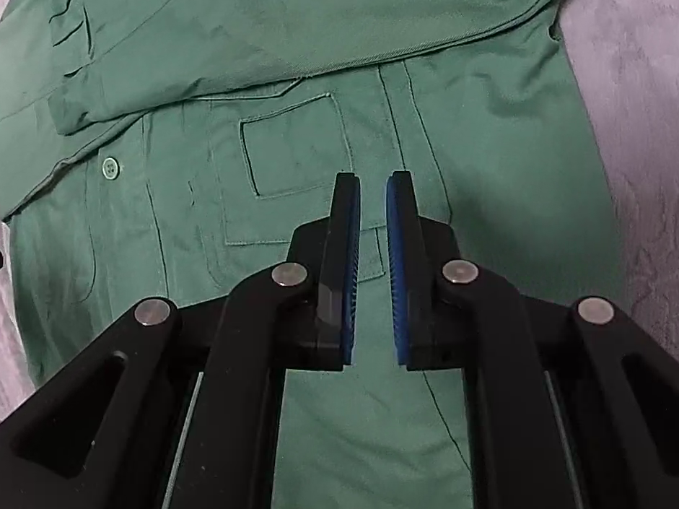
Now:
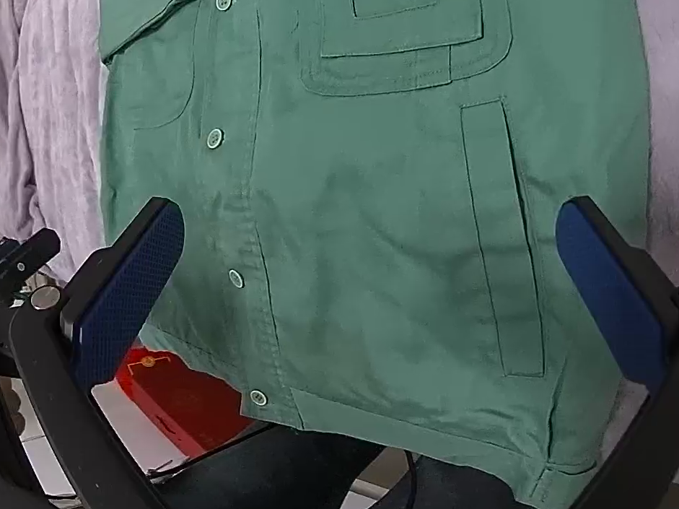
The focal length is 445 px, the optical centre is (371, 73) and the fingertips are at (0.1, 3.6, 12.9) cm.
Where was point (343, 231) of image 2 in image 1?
[295, 430]
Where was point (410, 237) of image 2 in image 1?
[370, 436]
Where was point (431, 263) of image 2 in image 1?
[400, 457]
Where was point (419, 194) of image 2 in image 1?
[370, 398]
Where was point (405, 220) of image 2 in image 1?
[361, 423]
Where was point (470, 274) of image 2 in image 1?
[445, 461]
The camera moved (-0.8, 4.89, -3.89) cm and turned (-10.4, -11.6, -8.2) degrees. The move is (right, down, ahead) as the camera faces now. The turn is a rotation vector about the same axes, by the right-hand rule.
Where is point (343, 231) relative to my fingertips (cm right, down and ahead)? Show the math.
Match in image 1: (295, 430)
Lens distortion: too large to triangulate
Depth by eye ≈ 23.4 cm
Right of the camera ≈ -1.6 cm
Down from the camera ≈ 8.7 cm
From the fingertips = (right, down, depth) - fingertips = (-1.6, 8.7, 23.4) - (0.1, 3.6, 12.9) = (-1.7, 5.1, 10.5) cm
Between the fingers? no
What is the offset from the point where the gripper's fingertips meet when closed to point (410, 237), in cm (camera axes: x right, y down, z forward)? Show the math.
Match in image 1: (370, 436)
Lens distortion: too large to triangulate
Depth by eye ≈ 21.3 cm
Right of the camera ≈ 1.9 cm
Down from the camera ≈ 8.2 cm
From the fingertips = (right, down, depth) - fingertips = (1.9, 8.2, 21.3) - (0.1, 3.6, 12.9) = (1.8, 4.6, 8.4) cm
Between the fingers? no
